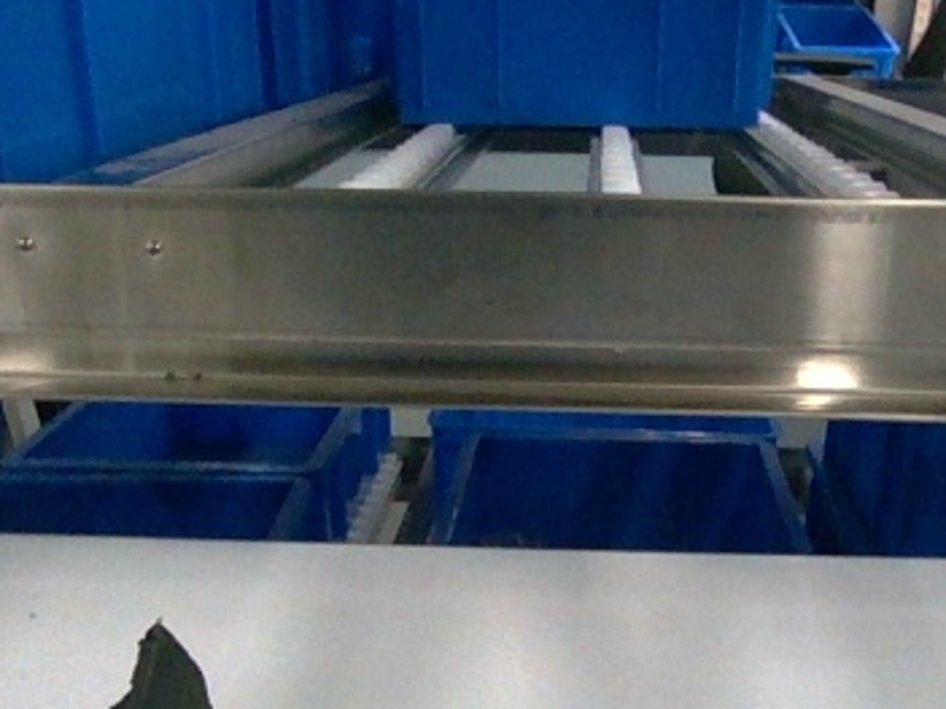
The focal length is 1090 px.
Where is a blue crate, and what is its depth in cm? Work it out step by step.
Position in the image: (526, 22)
Opposite edges: (393, 15), (775, 21)
Apparent size = sqrt((775 - 393)^2 + (21 - 15)^2) = 382 px
Actual size ≈ 31.5 cm
Depth = focal length * actual size / apparent size = 1090 * 31.5 / 382 = 89.9 cm
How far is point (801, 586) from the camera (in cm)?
53.7
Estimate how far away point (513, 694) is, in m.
0.467
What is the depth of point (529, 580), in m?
0.539
